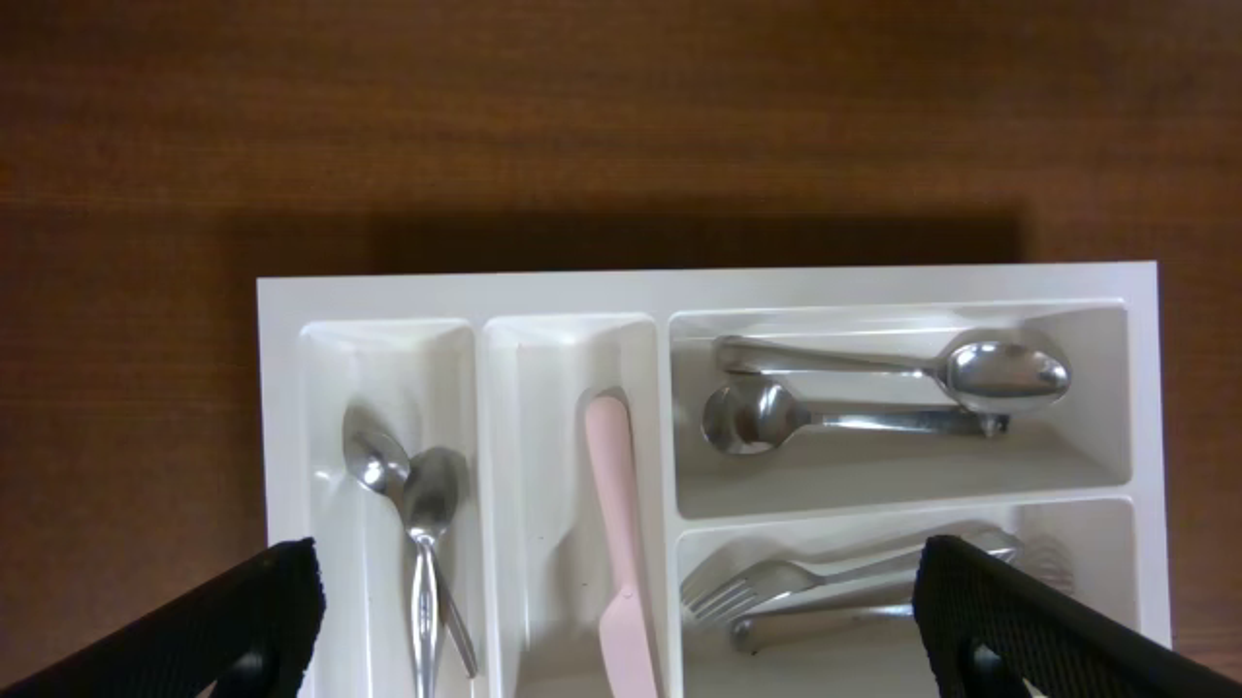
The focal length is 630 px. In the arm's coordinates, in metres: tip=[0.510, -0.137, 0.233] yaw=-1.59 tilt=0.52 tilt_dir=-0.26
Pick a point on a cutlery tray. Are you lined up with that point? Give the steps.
Cutlery tray: at (472, 357)
Where the gripper would land: (560, 434)
Gap right in the image ≈ -0.042 m
Gap up in the image ≈ 0.038 m
Image right, in the arm's axes = (cos(yaw), sin(yaw)) = (cos(-1.59), sin(-1.59)) = (-0.019, -1.000)
Image up, in the arm's axes = (-sin(yaw), cos(yaw)) = (1.000, -0.019)
Move = gap right × image right + gap up × image up = -0.042 × (-0.019, -1.000) + 0.038 × (1.000, -0.019) = (0.039, 0.041) m
Target = tip + move = (0.510, -0.137) + (0.039, 0.041) = (0.549, -0.096) m
Distance to move = √(0.039² + 0.041²) = 0.057 m
Lined up (within 0.02 m)? 0.057 ≥ 0.02, so no
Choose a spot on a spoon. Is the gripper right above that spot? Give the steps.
Spoon: at (757, 413)
Where the gripper would land: (560, 434)
Gap right in the image ≈ 0.102 m
Gap up in the image ≈ 0.012 m
Image right, in the arm's axes = (cos(yaw), sin(yaw)) = (cos(-1.59), sin(-1.59)) = (-0.019, -1.000)
Image up, in the arm's axes = (-sin(yaw), cos(yaw)) = (1.000, -0.019)
Move = gap right × image right + gap up × image up = 0.102 × (-0.019, -1.000) + 0.012 × (1.000, -0.019) = (0.010, -0.102) m
Target = tip + move = (0.510, -0.137) + (0.010, -0.102) = (0.520, -0.239) m
Distance to move = √(0.010² + (-0.102)²) = 0.102 m
Lined up (within 0.02 m)? 0.102 ≥ 0.02, so no
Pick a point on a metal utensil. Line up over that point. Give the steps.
Metal utensil: at (1002, 377)
Where the gripper would land: (560, 434)
Gap right in the image ≈ 0.241 m
Gap up in the image ≈ 0.032 m
Image right, in the arm's axes = (cos(yaw), sin(yaw)) = (cos(-1.59), sin(-1.59)) = (-0.019, -1.000)
Image up, in the arm's axes = (-sin(yaw), cos(yaw)) = (1.000, -0.019)
Move = gap right × image right + gap up × image up = 0.241 × (-0.019, -1.000) + 0.032 × (1.000, -0.019) = (0.027, -0.242) m
Target = tip + move = (0.510, -0.137) + (0.027, -0.242) = (0.537, -0.379) m
Distance to move = √(0.027² + (-0.242)²) = 0.244 m
Already lined up (within 0.02 m)? 0.244 ≥ 0.02, so no
